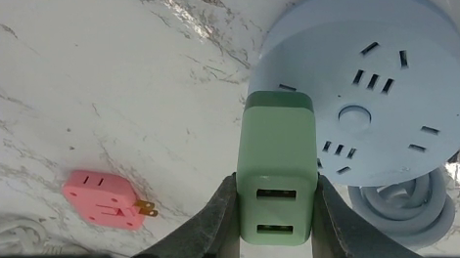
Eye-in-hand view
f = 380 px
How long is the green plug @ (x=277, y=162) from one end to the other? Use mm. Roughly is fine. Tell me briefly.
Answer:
Looks like 56 millimeters.
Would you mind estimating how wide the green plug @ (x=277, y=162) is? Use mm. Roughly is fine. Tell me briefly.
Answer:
Approximately 26 millimeters.
